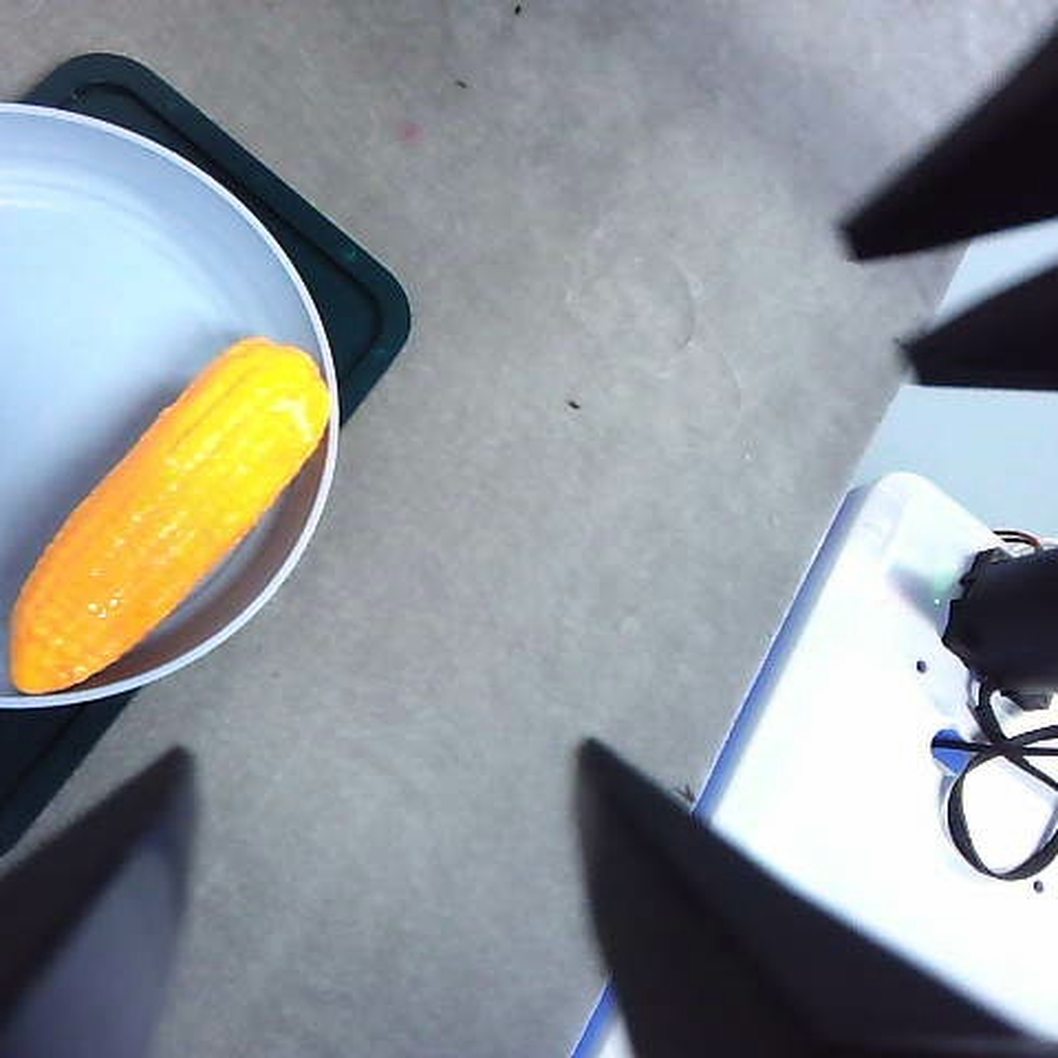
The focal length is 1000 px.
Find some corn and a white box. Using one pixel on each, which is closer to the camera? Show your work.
Corn: pixel (175, 514), depth ≈ 30.3 cm
White box: pixel (900, 706), depth ≈ 43.4 cm
Depths: 30.3 < 43.4
Closer to the camera: corn
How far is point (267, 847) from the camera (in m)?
0.34
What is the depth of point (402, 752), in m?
0.37
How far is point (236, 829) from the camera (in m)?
0.34
